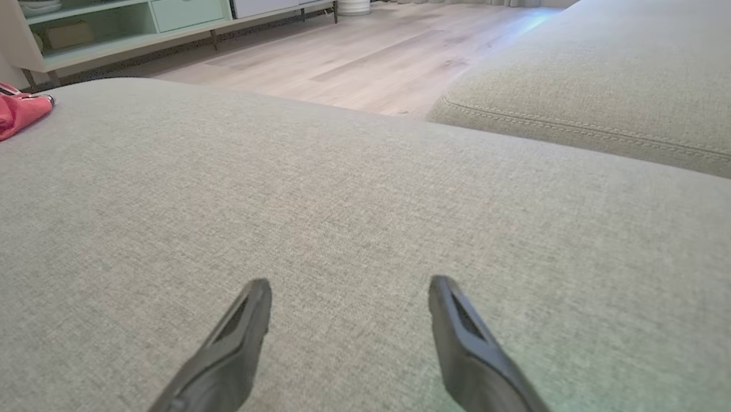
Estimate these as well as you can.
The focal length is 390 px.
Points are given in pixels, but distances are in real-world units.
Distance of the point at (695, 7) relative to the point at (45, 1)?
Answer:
approx 2.179 metres
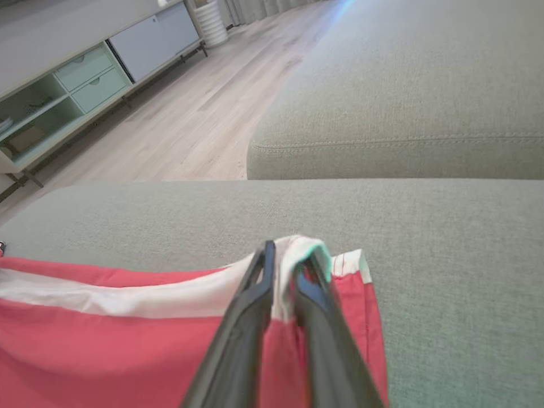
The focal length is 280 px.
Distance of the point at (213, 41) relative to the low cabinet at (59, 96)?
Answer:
approx 1.734 metres
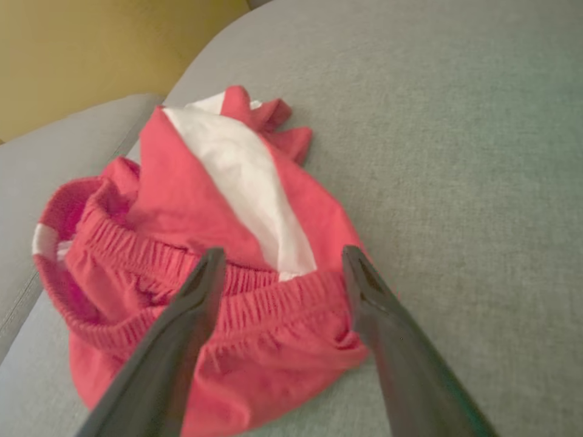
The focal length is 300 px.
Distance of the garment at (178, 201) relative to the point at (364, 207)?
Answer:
approx 0.094 metres
